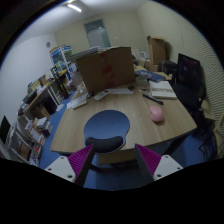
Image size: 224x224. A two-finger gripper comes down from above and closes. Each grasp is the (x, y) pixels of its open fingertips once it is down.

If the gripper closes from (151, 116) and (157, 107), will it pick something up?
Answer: No

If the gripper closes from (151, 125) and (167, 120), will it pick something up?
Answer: No

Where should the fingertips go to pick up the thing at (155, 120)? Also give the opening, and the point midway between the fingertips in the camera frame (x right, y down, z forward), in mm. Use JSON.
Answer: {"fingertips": [[147, 117], [163, 113]], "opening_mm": 89, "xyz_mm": [212, 16, 388]}

